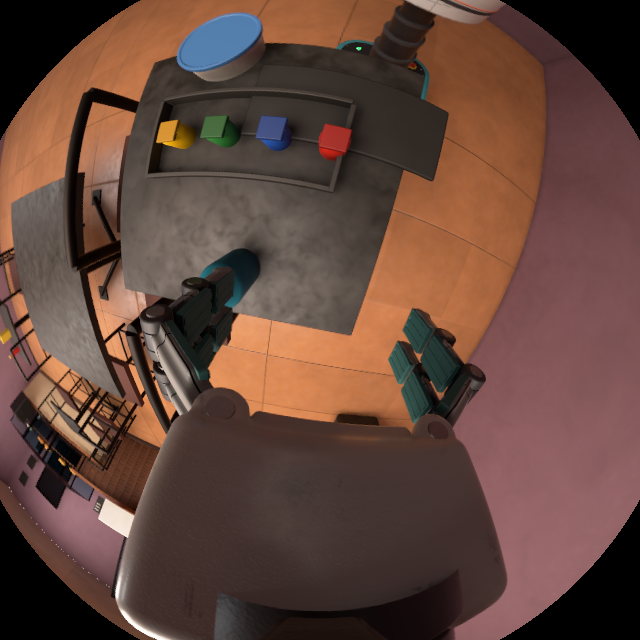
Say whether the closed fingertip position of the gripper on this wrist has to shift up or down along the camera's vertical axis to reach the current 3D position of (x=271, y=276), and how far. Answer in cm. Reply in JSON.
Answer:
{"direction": "up", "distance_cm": 7.0}

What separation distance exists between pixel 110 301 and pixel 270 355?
1.504 metres

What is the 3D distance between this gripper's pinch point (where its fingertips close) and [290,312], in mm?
239

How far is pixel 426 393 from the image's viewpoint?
11.2cm

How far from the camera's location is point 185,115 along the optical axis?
0.200 meters

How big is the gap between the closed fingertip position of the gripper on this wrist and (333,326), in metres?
0.248

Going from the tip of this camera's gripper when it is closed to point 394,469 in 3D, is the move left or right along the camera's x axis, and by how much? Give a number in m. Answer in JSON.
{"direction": "right", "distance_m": 0.017}

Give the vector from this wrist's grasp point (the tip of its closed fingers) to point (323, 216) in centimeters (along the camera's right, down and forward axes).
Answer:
(0.5, -15.2, 15.4)

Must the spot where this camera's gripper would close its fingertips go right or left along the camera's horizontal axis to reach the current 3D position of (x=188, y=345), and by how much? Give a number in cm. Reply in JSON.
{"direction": "left", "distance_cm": 4.3}

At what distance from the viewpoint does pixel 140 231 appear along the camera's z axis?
29.5 cm

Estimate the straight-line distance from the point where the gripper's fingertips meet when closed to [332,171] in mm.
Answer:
245

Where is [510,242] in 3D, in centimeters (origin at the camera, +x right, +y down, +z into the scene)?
(132.0, -53.7, 106.4)

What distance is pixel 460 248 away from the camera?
1.119 m

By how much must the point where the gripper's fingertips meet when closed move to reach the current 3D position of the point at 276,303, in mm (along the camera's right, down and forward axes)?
(-74, -28, 224)

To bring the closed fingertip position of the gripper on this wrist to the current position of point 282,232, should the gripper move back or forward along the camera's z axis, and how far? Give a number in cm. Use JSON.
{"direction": "forward", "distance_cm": 16.5}

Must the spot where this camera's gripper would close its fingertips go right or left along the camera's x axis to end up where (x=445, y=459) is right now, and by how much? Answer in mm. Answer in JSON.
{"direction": "right", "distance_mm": 33}

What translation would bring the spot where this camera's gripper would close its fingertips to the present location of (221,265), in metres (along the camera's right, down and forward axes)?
(-0.117, -0.064, 0.092)

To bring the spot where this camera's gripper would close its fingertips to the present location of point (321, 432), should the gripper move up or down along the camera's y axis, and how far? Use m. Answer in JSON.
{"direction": "down", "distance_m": 0.029}

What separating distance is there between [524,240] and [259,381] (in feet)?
7.547

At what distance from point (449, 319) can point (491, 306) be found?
15.64 inches
